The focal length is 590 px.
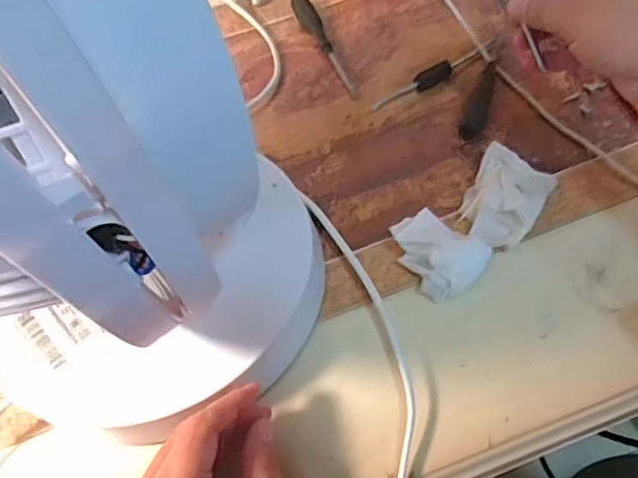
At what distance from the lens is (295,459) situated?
338mm

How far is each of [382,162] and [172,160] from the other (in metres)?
0.244

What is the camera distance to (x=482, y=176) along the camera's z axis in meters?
0.413

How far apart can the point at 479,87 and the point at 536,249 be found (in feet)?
0.524

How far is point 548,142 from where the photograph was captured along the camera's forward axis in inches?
17.01

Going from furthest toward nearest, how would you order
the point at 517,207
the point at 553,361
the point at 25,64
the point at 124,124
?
the point at 517,207
the point at 553,361
the point at 124,124
the point at 25,64

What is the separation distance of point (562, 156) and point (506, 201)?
0.071m

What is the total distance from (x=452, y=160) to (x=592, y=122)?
113mm

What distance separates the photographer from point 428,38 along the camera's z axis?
20.36 inches

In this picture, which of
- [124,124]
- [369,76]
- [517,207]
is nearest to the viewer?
[124,124]

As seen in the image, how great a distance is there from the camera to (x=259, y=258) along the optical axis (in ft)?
1.255

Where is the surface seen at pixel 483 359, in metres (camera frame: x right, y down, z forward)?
(0.103, 0.075, 0.350)

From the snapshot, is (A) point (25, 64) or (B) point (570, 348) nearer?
(A) point (25, 64)

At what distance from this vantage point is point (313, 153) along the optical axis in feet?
1.553

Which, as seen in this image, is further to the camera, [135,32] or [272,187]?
[272,187]

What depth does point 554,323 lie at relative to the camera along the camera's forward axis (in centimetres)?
35.2

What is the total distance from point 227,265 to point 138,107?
7.01 inches

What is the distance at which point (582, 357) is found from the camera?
338mm

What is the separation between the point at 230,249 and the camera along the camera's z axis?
39.1 centimetres

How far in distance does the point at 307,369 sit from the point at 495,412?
0.120 metres

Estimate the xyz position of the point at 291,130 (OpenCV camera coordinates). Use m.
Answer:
(-0.018, -0.084, 0.493)

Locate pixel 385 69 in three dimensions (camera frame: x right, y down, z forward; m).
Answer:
(0.058, -0.139, 0.506)

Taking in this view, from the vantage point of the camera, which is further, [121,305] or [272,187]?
[272,187]
